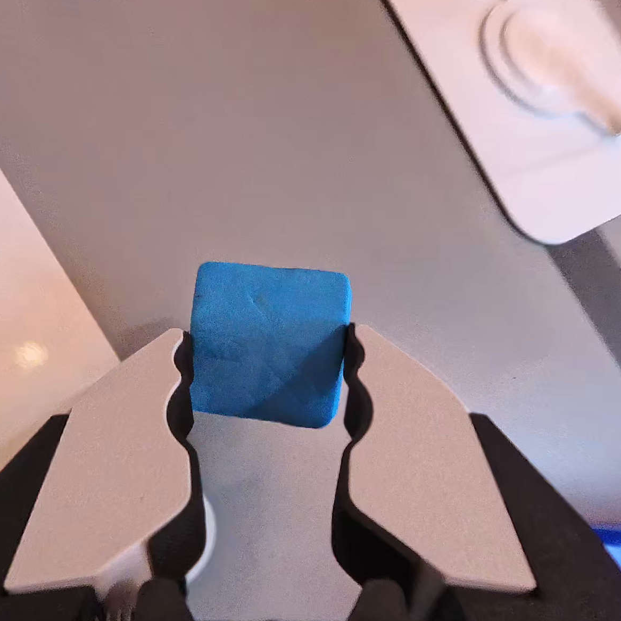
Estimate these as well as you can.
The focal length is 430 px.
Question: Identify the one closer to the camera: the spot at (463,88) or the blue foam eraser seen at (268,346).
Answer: the blue foam eraser seen at (268,346)

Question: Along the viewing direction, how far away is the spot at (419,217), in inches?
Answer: 10 in

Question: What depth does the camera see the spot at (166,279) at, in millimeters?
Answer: 192 mm

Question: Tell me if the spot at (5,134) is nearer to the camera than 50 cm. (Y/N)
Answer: Y

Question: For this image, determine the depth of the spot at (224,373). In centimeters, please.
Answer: 13 cm

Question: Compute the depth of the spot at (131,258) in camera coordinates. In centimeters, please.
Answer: 19 cm

